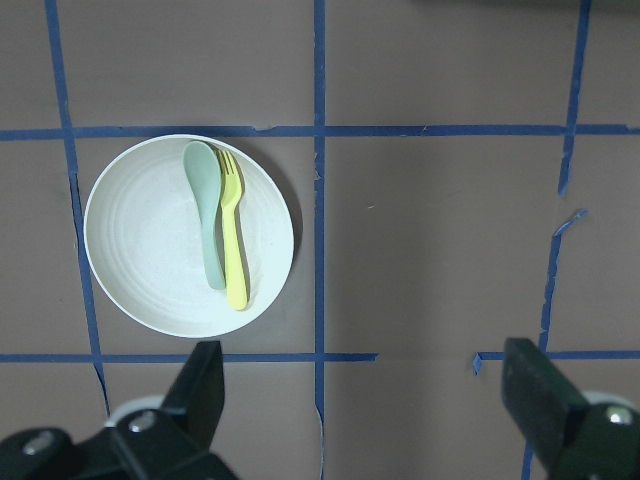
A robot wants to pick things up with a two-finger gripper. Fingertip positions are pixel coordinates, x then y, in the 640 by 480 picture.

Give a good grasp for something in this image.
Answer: [[183, 242], [259, 228]]

